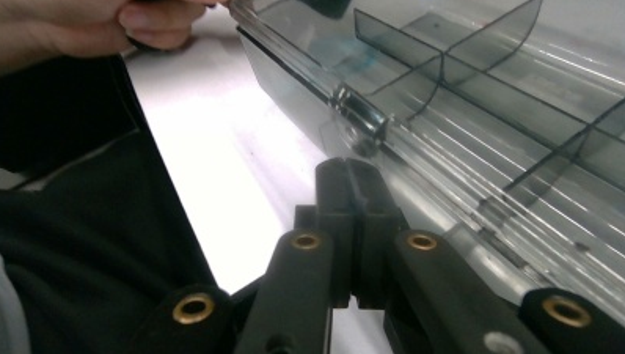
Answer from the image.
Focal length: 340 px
**Question:** Estimate how far from the lens the small latch @ <360, 114> is.
**Answer:** Its depth is about 9.4 cm.

**Question:** What's the z-distance of the spot at <285, 131> from the camera?
**Answer:** 16.6 cm, roughly.

**Question:** Quick one: the spot at <201, 188> nearer the lens than the spot at <619, 295>? Answer yes or no.
**Answer:** No

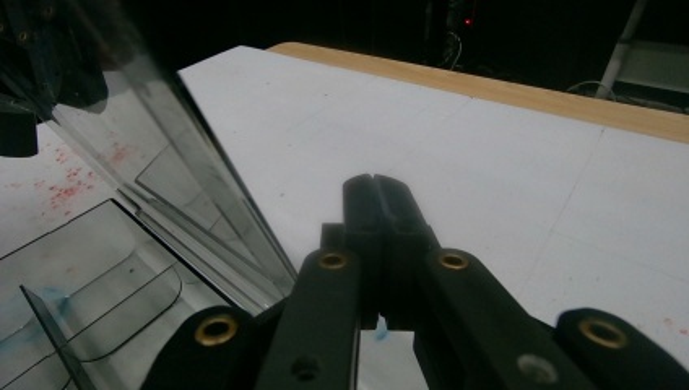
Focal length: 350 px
**Question:** Estimate how far from the lens the spot at <688, 148> is.
**Answer:** Its depth is about 27.3 cm.

**Question:** What's the z-distance of the spot at <312, 54> from the camera?
**Answer:** 53.6 cm, roughly.

**Question:** Quick one: the spot at <21, 254> nearer the lens than the spot at <69, 208>? Answer yes or no.
**Answer:** Yes

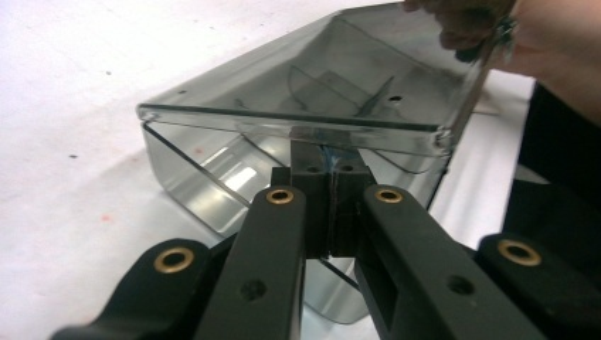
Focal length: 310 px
**Question:** Estimate how far from the lens the spot at <291, 216> is.
**Answer:** Its depth is about 7.1 cm.

**Question:** What's the z-distance of the spot at <16, 308> from the camera?
**Answer:** 11.9 cm, roughly.

**Question:** Quick one: the spot at <126, 160> nearer the lens than the spot at <496, 201>? Answer yes or no.
**Answer:** Yes

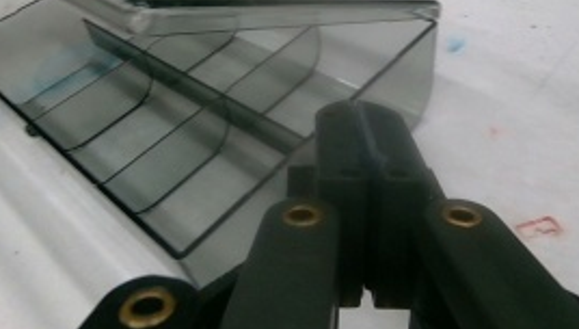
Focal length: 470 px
**Question:** Estimate how far from the lens the dividers @ <182, 100> is.
**Answer:** Its depth is about 23.3 cm.

**Question:** What's the z-distance of the spot at <24, 124> from the camera?
**Answer:** 24.2 cm, roughly.

**Question:** Quick one: the spot at <491, 35> nearer the lens than the spot at <400, 128>? Answer yes or no.
**Answer:** No

